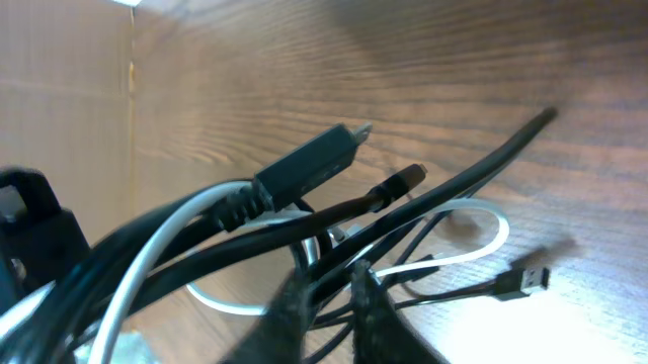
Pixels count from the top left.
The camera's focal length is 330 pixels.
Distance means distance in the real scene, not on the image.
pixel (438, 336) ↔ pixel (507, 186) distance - 12 cm
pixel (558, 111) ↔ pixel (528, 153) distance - 3 cm
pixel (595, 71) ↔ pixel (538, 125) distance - 4 cm
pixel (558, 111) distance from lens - 18 cm
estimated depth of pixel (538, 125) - 18 cm
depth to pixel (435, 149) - 23 cm
